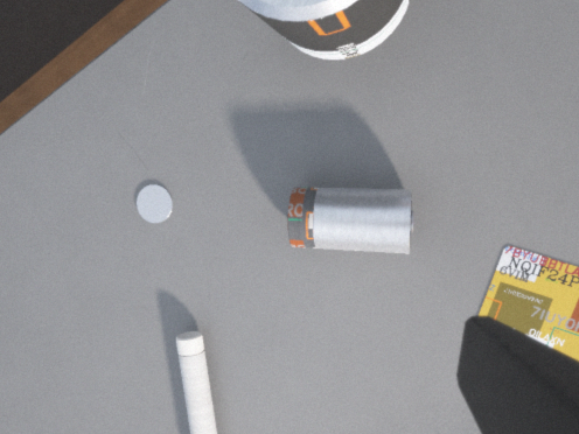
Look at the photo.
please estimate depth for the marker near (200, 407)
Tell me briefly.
Depth: 34.1 centimeters.
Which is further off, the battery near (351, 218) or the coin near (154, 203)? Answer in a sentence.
The coin lies farther out.
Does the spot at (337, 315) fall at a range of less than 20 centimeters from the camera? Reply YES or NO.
NO
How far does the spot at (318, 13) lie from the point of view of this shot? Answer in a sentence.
That's 20.8 centimeters.
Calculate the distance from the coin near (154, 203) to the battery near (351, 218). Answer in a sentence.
The distance is about 12.8 centimeters.
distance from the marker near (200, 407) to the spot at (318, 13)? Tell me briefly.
Approximately 24.1 centimeters.
